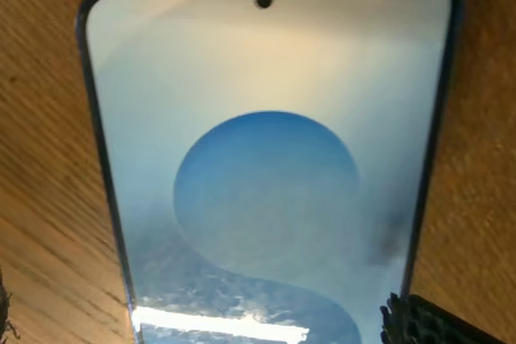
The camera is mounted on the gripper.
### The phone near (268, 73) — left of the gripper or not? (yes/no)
No

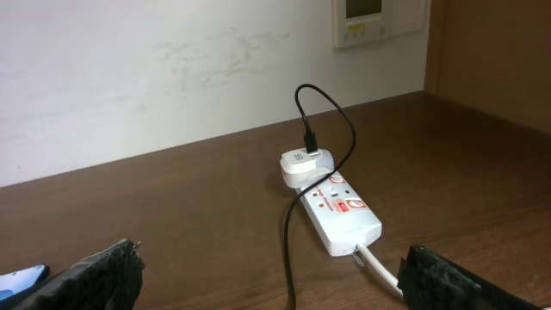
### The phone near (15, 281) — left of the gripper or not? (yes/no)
Yes

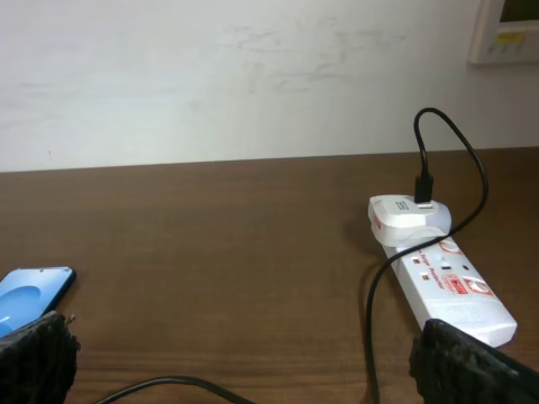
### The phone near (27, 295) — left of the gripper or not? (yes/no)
Yes

